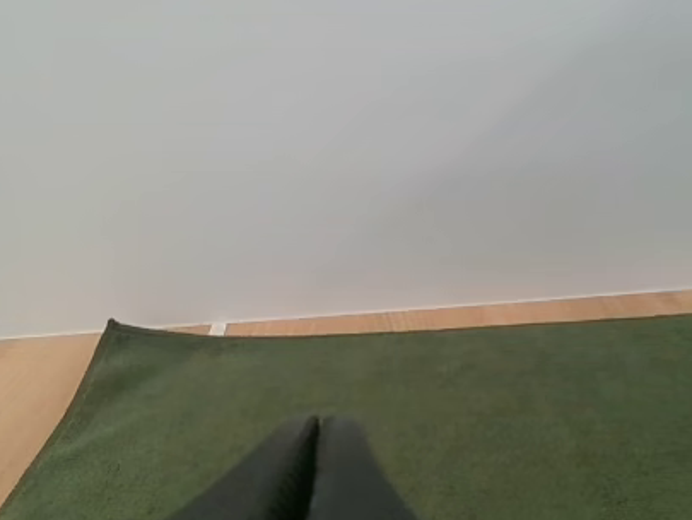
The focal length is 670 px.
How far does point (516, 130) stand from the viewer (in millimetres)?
438

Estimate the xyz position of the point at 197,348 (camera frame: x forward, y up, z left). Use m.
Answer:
(0.472, -0.062, 0.103)

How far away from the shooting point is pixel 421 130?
1.450ft

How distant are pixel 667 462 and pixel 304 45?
0.318 metres

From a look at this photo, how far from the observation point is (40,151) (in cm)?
46.4

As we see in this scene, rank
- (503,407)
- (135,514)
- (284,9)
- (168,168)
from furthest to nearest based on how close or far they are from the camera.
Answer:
(168,168) → (284,9) → (503,407) → (135,514)

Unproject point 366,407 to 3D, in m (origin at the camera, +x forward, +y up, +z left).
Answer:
(0.388, -0.087, -0.012)

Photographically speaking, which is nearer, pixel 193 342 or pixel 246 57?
pixel 246 57

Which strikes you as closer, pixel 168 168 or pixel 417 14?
pixel 417 14

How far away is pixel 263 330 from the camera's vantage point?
49.5 cm

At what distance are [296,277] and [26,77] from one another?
0.220 meters

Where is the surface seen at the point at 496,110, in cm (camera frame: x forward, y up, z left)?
(43.2, 9.8, -9.9)

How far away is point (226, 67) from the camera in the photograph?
432 millimetres

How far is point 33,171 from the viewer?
0.472 meters

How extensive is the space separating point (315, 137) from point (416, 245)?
0.344 feet

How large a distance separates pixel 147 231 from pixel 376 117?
184 mm

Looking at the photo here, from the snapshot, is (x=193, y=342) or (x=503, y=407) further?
(x=193, y=342)

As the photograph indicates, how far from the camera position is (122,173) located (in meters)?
0.468

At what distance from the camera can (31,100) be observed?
0.450 m

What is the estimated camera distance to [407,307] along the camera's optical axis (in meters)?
0.499

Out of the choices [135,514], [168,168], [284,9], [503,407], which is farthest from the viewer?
[168,168]

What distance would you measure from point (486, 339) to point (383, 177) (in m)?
0.131

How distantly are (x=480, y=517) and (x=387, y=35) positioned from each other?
28.7 centimetres
